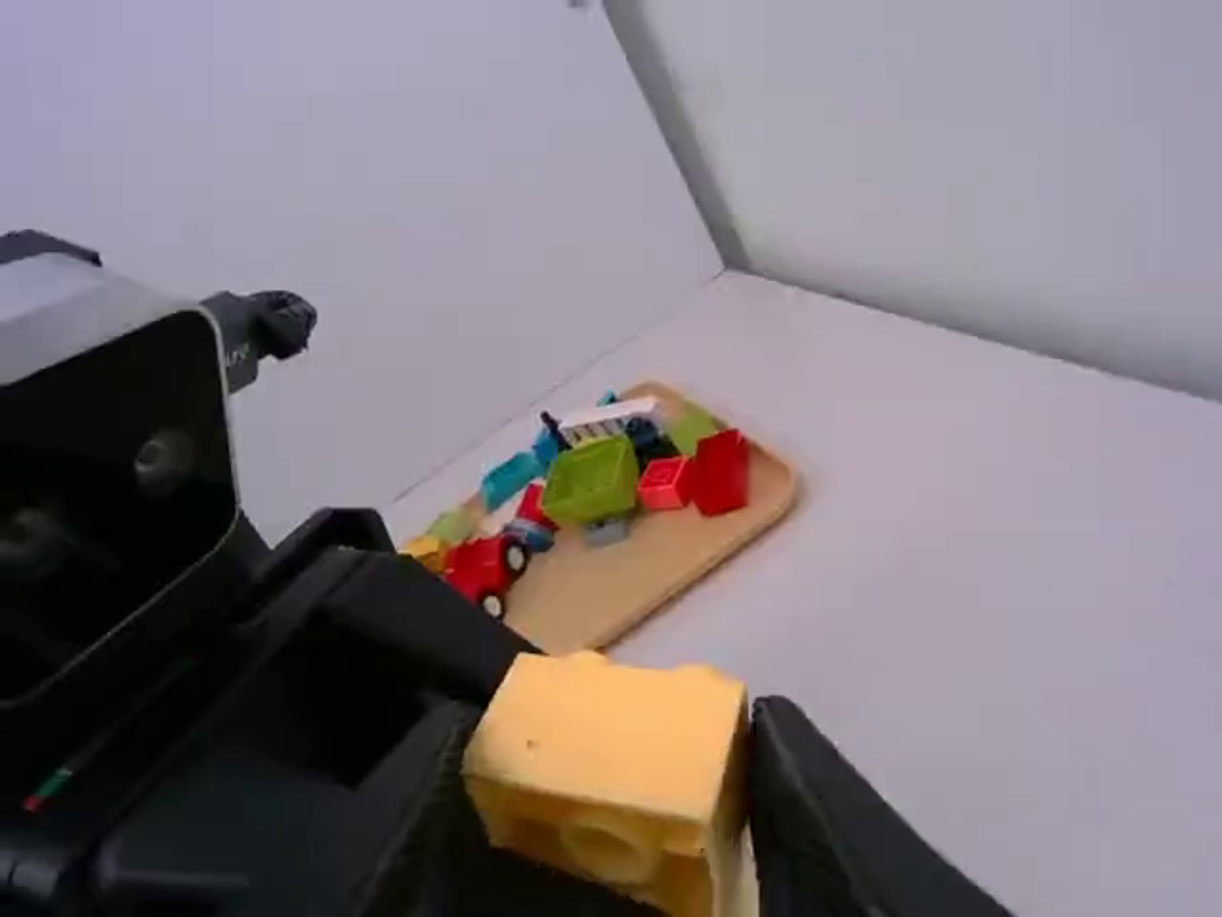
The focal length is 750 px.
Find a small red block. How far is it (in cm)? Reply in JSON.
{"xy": [718, 467], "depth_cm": 51.0}
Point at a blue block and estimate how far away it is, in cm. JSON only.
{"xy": [510, 476], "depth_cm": 65.2}
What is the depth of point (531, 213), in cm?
74.7
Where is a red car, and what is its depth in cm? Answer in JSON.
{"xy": [485, 564], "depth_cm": 54.6}
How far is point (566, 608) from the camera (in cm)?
50.7
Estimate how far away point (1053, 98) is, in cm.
39.4
